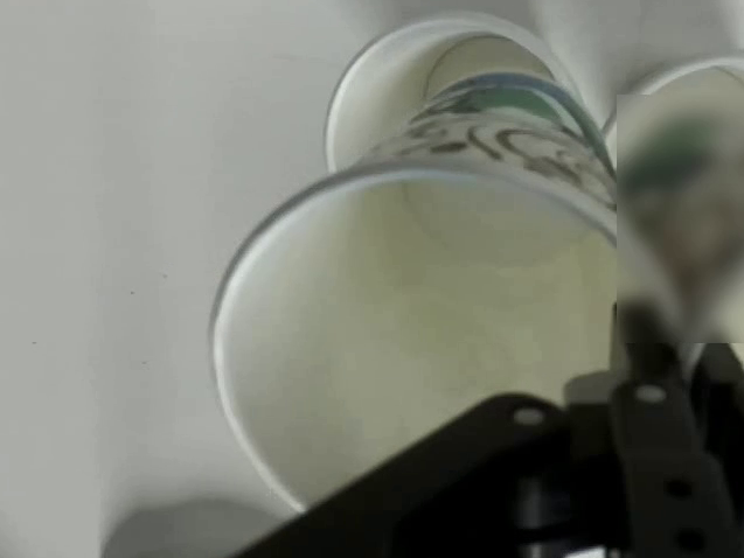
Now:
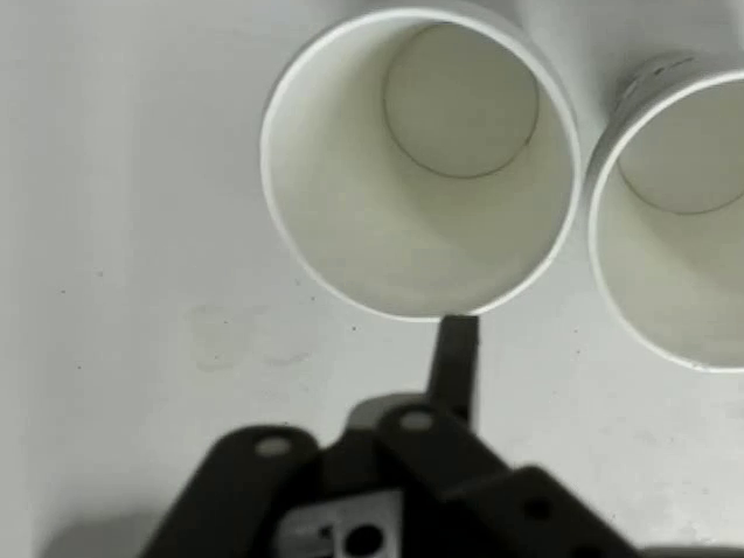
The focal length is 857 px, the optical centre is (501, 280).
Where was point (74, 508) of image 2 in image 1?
[138, 496]
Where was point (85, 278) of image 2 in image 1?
[150, 281]
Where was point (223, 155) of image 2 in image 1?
[274, 167]
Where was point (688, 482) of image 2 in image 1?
hidden
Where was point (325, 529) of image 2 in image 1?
on the gripper
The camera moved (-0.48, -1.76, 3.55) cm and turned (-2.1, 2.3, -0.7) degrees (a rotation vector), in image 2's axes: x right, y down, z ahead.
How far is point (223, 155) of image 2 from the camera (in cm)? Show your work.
Same point in image 1: (274, 167)
Lens distortion: small
Corrected for the turn = (274, 167) rotated by (2.1, -2.3, 0.7) degrees = (237, 130)
Disparity in y = 130 - 155 = -25 px
Pixels from centre = 130 - 280 = -150 px
Depth = (focal length × move down - pixels from centre × move ahead) / disparity = (857 × (-1.76) - (-150) × 3.55) / (-25) = (-1508.32 - (-532.5)) / (-25) = -975.82 / (-25) = 39.0 cm
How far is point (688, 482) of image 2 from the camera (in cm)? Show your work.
Same point in image 1: hidden, so can't triangulate
Estimated depth ≈ 42.9 cm
